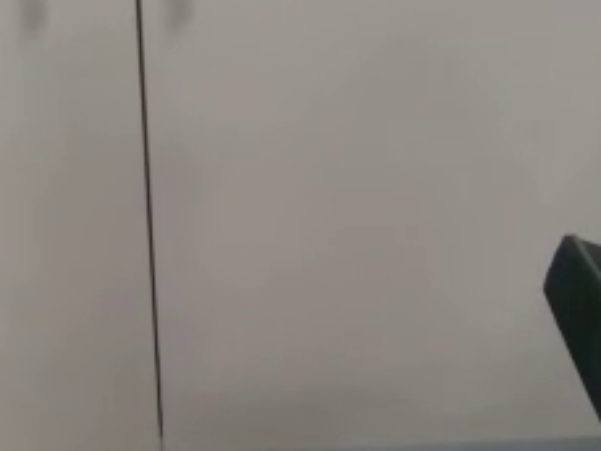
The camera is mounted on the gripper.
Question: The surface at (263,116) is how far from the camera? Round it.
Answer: I'd say 53 cm.

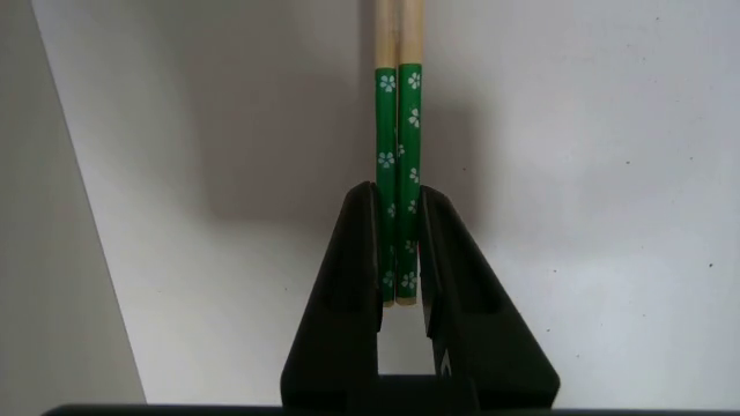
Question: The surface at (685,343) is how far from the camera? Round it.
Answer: I'd say 15 cm.

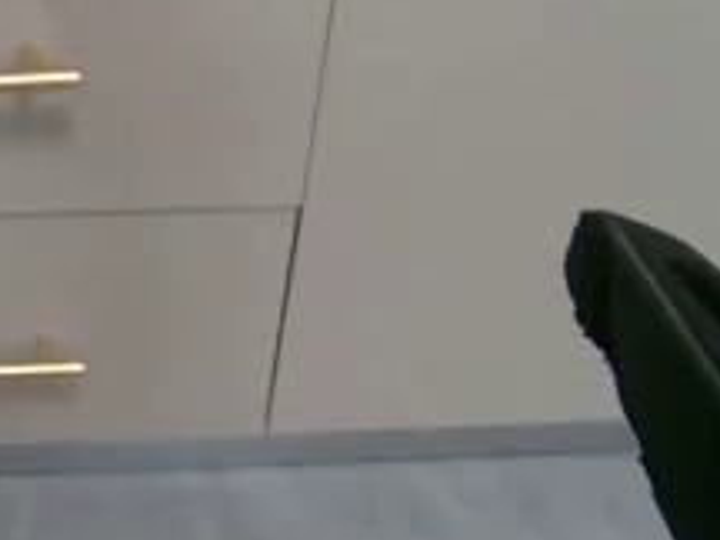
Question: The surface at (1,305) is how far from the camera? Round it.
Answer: I'd say 70 cm.

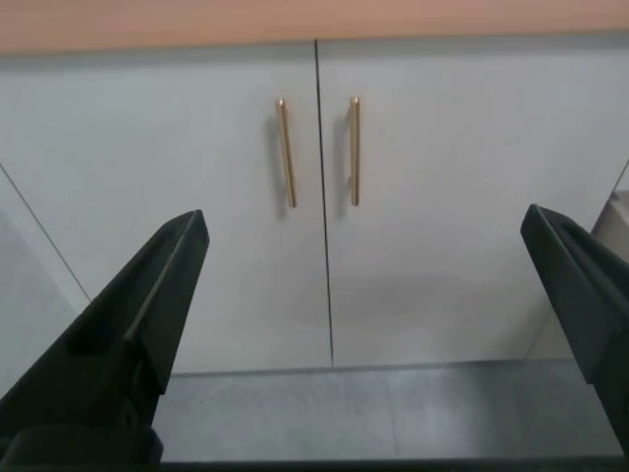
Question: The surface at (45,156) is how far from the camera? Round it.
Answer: I'd say 51 cm.

